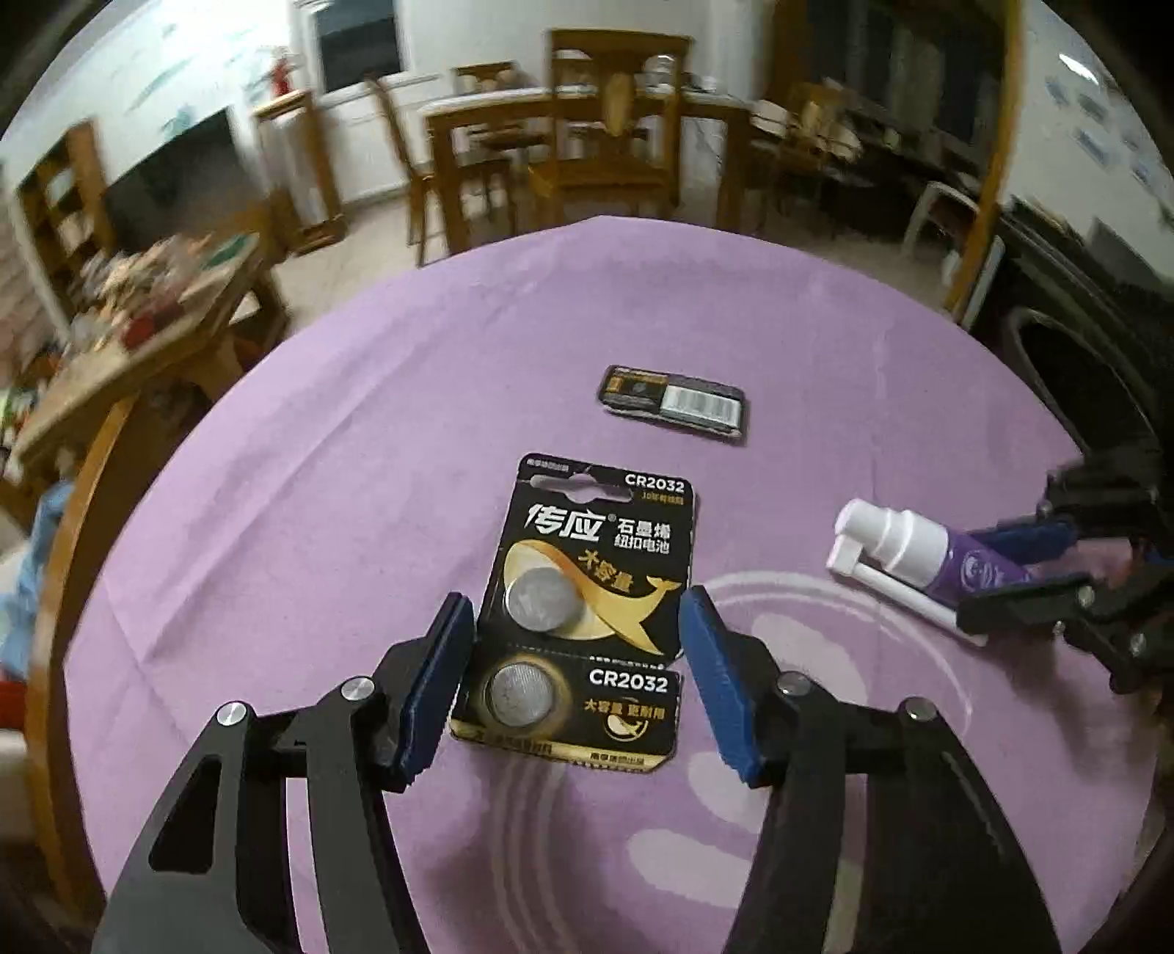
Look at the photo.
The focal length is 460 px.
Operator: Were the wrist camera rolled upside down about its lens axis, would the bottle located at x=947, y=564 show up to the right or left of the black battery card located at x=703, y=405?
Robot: left
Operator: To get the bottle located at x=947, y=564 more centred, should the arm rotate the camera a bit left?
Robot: no
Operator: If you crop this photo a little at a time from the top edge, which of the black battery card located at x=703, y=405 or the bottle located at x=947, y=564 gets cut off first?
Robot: the black battery card
